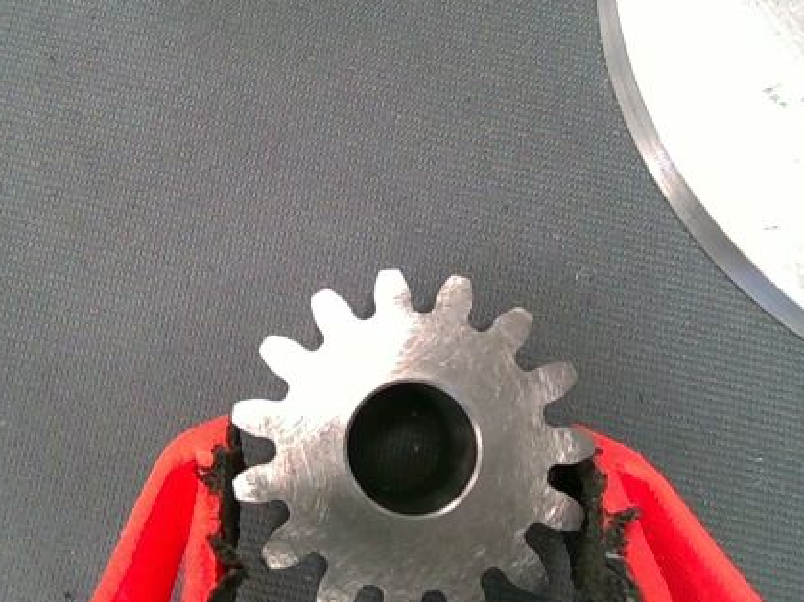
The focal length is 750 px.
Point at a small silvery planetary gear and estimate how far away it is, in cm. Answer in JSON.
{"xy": [417, 449], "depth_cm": 10.1}
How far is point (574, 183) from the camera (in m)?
0.119
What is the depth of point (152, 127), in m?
0.119
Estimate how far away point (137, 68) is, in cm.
12.1
